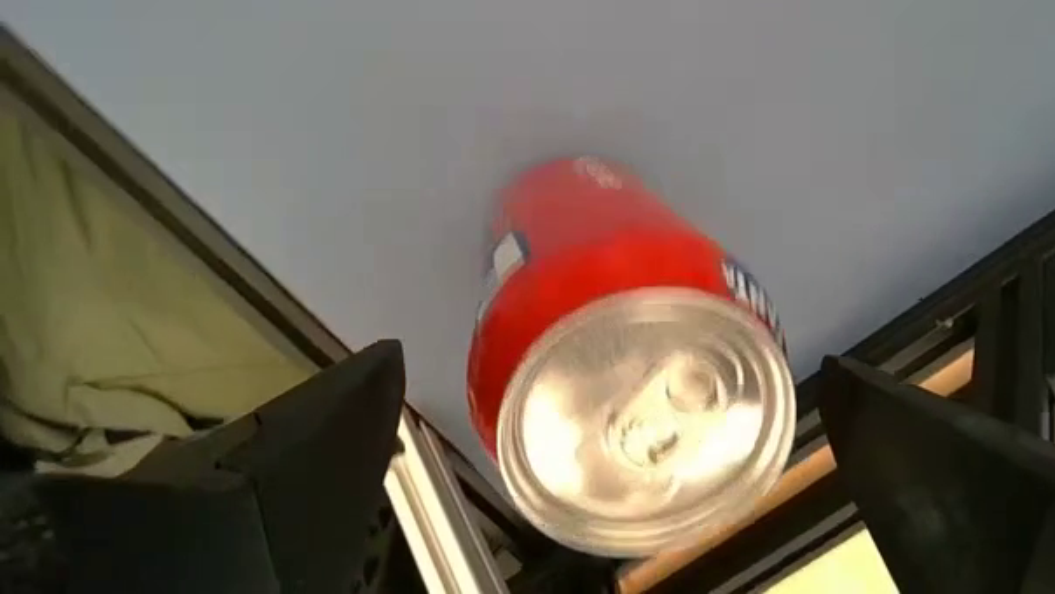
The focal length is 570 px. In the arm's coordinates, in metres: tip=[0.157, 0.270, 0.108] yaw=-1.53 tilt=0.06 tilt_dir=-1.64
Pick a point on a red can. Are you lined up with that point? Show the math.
Red can: pixel (622, 376)
Spot straight below the gripper: (621, 379)
Gap right in the picture ≈ -0.001 m
Gap up in the picture ≈ 0.005 m
Picture right, in the arm's axes = (cos(yaw), sin(yaw)) = (cos(-1.53), sin(-1.53)) = (0.041, -0.999)
Picture up, in the arm's axes = (-sin(yaw), cos(yaw)) = (0.999, 0.041)
Move = gap right * picture right + gap up * picture up = -0.001 * (0.041, -0.999) + 0.005 * (0.999, 0.041) = (0.005, 0.001) m
Target = tip + move = (0.157, 0.270) + (0.005, 0.001) = (0.162, 0.271) m
Distance to move = sqrt(0.005^2 + 0.001^2) = 0.005 m
Lined up (within 0.02 m)? 0.005 < 0.02, so yes
